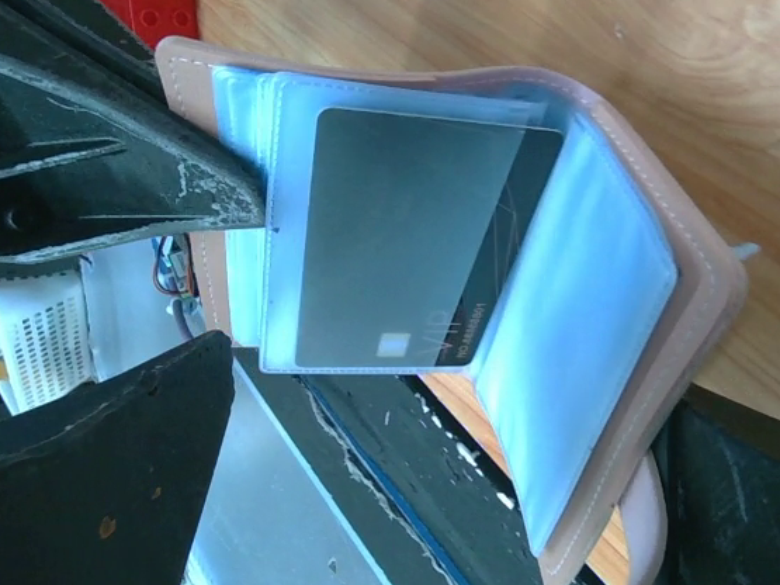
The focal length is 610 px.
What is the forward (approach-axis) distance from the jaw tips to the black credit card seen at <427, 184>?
I'd say 2.2 cm.

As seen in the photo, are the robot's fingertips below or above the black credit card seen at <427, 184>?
In the photo, the robot's fingertips are below the black credit card seen at <427, 184>.

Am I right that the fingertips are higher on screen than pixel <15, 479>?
Yes.

